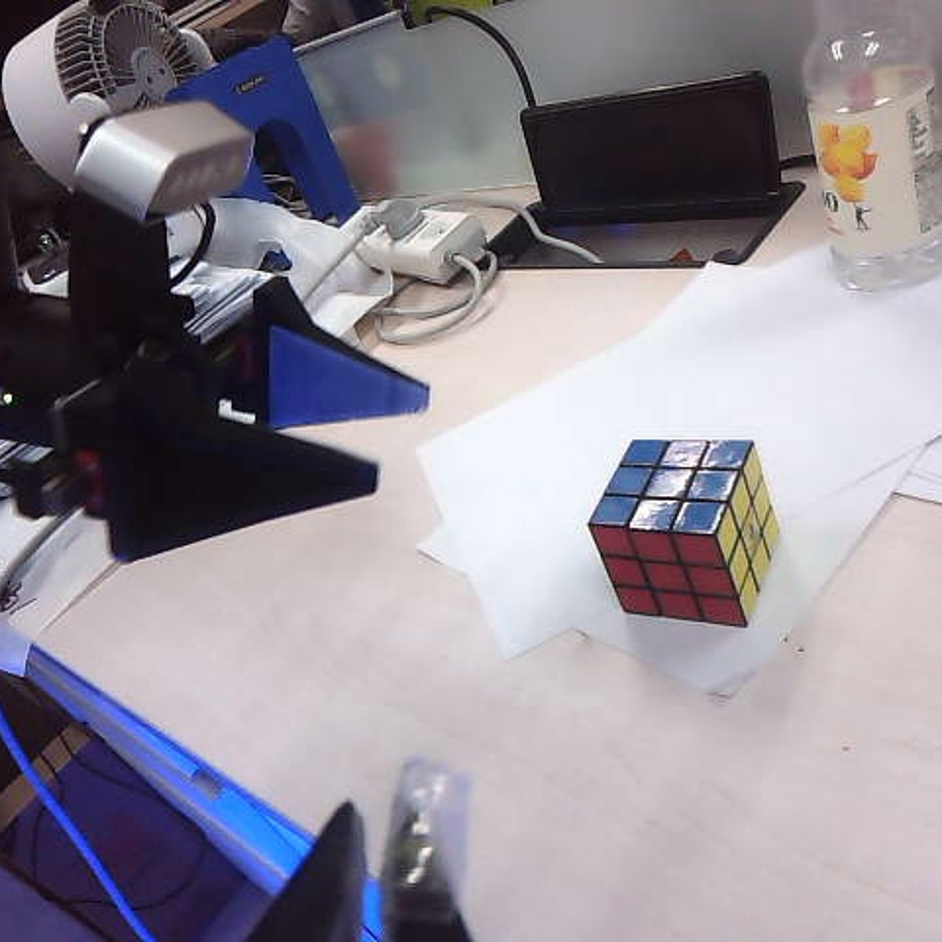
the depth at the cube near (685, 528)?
I'd estimate 35.8 cm.
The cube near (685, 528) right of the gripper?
Yes
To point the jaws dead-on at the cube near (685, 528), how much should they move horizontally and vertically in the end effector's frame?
Move the gripper 9.5 cm to the right and 12.6 cm down.
